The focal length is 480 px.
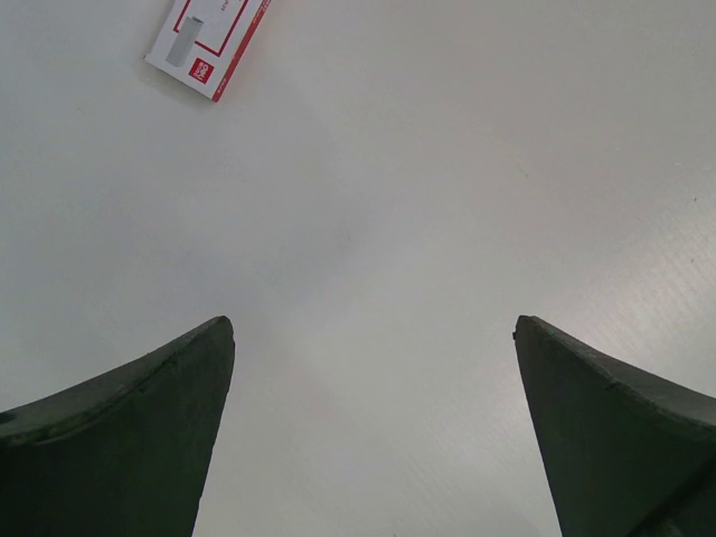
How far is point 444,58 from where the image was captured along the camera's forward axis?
0.806 feet

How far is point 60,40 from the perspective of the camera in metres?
0.265

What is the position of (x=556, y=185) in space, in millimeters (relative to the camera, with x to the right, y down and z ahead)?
(103, -43, 246)

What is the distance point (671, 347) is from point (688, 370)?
1.6 cm

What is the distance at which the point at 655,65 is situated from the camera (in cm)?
23.5

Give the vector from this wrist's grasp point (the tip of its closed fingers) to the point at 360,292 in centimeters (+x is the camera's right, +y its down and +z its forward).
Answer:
(-0.3, -0.6, 11.2)

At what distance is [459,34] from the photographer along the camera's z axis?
0.244m

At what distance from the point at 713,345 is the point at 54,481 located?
0.952 ft

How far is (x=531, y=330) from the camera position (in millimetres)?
134

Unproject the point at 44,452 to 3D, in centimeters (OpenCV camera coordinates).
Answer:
(-4.3, 2.5, 6.7)

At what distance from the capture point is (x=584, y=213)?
0.245m

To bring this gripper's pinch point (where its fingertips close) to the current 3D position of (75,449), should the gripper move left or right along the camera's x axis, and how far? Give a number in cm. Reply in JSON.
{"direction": "left", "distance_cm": 4.8}

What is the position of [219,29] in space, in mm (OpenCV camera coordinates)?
(-69, -120, 246)

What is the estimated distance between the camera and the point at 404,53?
24.8cm

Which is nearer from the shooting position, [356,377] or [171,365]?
[171,365]

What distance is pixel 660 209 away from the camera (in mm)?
241

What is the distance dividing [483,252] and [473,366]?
0.062 m

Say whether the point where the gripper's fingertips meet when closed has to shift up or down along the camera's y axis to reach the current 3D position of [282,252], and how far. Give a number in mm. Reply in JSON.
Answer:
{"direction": "up", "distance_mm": 27}

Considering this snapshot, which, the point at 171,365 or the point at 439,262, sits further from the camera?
the point at 439,262

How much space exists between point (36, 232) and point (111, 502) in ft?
0.802

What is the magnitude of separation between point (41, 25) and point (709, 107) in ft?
1.154

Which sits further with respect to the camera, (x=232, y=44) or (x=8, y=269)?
(x=8, y=269)

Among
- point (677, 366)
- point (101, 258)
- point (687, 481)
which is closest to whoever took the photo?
point (687, 481)

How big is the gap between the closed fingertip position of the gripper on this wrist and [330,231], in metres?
0.119

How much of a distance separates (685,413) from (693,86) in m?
0.231

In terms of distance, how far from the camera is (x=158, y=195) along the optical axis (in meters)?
0.267

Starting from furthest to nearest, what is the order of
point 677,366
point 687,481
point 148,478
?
point 677,366 > point 148,478 > point 687,481
